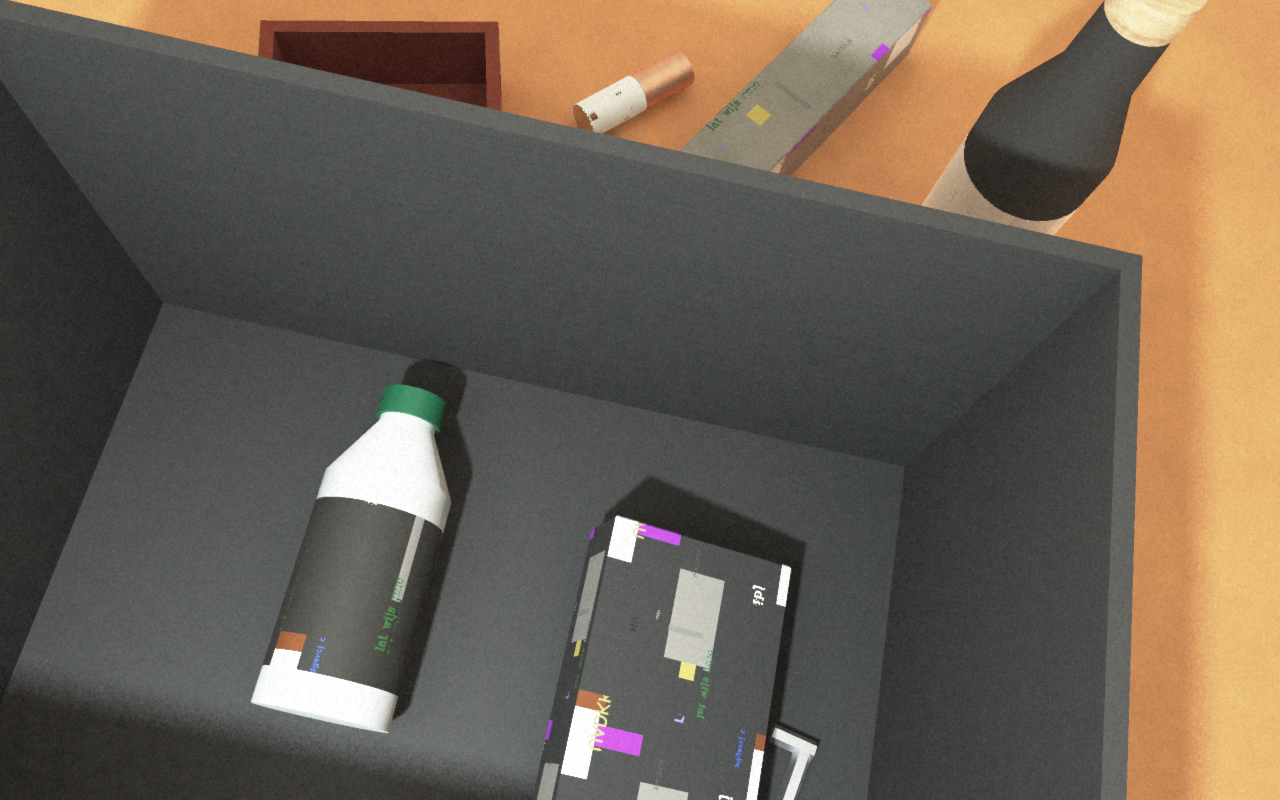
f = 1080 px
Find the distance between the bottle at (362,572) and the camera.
about 44.9 centimeters
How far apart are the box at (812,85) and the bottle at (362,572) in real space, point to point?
about 34.4 centimeters
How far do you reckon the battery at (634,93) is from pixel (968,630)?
about 34.2 centimeters
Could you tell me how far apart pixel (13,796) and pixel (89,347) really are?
about 19.5 centimeters
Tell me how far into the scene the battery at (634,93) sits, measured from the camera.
about 59.6 centimeters
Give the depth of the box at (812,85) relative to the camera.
about 57.9 centimeters
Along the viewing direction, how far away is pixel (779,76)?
about 57.9 centimeters
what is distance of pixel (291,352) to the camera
about 54.2 centimeters
